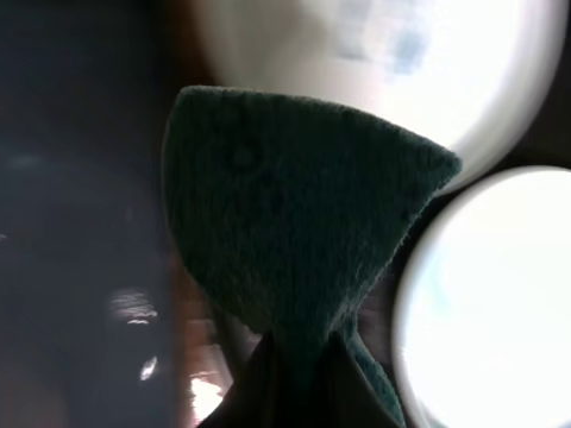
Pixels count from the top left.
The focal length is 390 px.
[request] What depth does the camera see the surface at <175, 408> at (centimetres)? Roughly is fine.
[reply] About 20 centimetres.
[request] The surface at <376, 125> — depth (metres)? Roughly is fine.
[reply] It's 0.08 metres away.
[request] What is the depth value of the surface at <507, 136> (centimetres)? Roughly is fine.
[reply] The surface at <507, 136> sits about 23 centimetres away.
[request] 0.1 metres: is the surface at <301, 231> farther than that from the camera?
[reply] no
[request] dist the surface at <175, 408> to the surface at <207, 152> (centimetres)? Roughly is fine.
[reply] The distance is about 17 centimetres.
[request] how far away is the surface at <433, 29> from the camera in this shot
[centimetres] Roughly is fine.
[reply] Somewhere near 21 centimetres.
